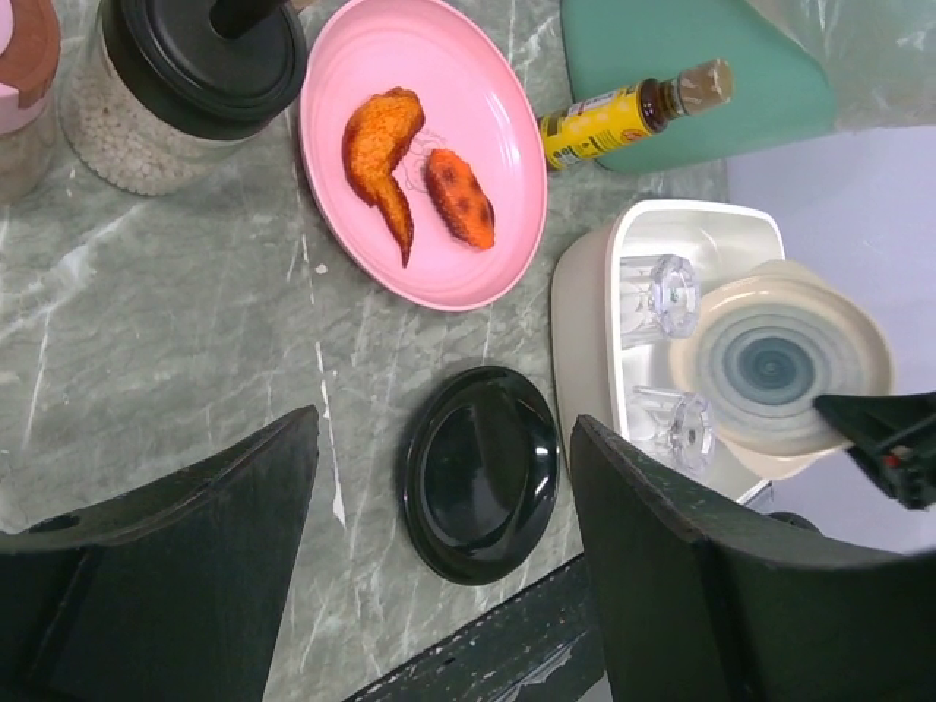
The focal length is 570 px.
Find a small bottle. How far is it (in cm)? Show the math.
Position in the image: (600, 125)
Endpoints: (545, 145), (732, 78)
Size in the image = √((732 - 545)² + (145 - 78)²) = 199 px
Physical size ≈ 13.6 cm
Distance = focal length × physical size / size in the image = 570 × 13.6 / 199 = 39.0 cm
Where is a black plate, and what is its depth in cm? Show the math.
Position in the image: (478, 481)
Endpoints: (479, 367), (479, 584)
Size in the image = 584 - 367 = 217 px
Physical size ≈ 14.7 cm
Distance = focal length × physical size / size in the image = 570 × 14.7 / 217 = 38.6 cm
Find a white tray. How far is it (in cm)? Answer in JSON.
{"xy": [726, 240], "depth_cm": 63.1}
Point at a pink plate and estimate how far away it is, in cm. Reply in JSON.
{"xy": [378, 44], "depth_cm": 35.1}
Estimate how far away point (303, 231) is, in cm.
32.7
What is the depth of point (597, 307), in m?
0.410
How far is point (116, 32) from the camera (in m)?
0.180
